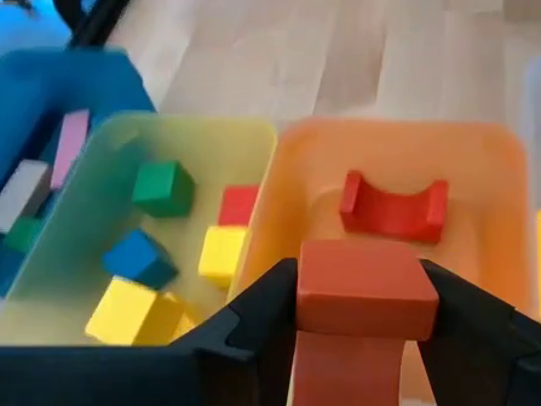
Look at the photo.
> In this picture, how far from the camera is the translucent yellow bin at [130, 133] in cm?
28 cm
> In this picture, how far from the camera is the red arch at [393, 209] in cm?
24 cm
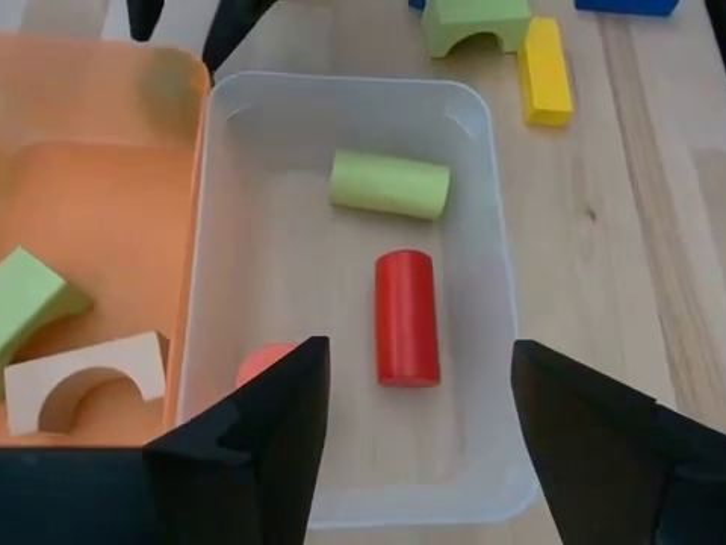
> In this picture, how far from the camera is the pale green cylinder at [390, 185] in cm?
25 cm
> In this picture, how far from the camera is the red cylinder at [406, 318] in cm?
23 cm
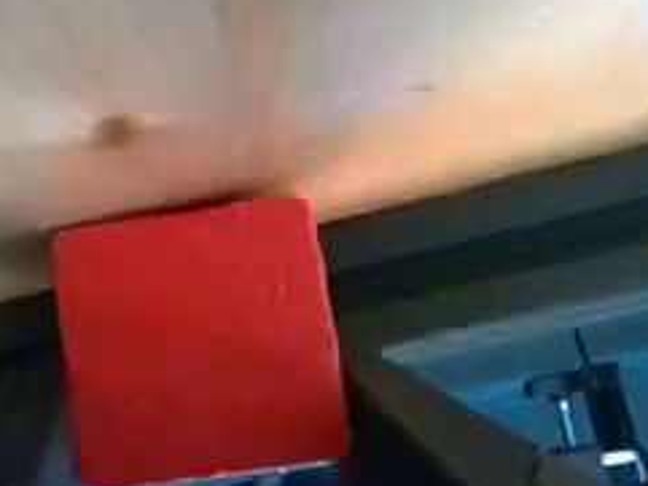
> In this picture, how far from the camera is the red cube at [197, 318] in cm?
9 cm
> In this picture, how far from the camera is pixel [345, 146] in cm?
9 cm
